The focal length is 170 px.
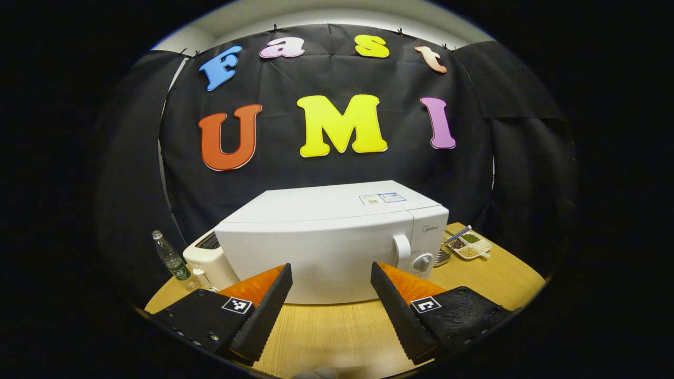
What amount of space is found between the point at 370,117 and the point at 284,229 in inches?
23.86

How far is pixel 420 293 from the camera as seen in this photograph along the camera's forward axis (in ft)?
0.262

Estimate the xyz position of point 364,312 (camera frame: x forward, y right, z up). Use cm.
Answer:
(25.7, 5.9, -28.3)

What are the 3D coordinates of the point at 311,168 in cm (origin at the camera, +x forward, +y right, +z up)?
(62.2, -9.0, 10.1)

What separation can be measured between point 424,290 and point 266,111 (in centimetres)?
71.8

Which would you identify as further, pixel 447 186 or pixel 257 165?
pixel 447 186

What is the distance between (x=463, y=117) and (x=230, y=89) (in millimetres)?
1129

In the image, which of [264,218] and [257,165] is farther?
[257,165]

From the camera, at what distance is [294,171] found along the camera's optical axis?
61.2 cm

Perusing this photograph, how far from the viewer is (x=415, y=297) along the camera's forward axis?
77mm

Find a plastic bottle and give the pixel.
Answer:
(171, 260)

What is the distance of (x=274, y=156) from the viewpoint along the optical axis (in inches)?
23.18

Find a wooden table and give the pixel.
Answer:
[326, 337]

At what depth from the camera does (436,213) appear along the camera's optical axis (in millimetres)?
229

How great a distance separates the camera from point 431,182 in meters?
0.671

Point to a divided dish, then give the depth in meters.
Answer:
(471, 246), 0.384 meters

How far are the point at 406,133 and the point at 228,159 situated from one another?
2.412ft

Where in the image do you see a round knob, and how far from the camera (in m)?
[423,263], 0.250 m

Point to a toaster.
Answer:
(208, 260)

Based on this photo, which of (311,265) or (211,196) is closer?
(311,265)

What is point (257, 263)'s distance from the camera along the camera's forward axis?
0.766ft

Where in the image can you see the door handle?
[403,252]

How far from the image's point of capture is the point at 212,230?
0.365m
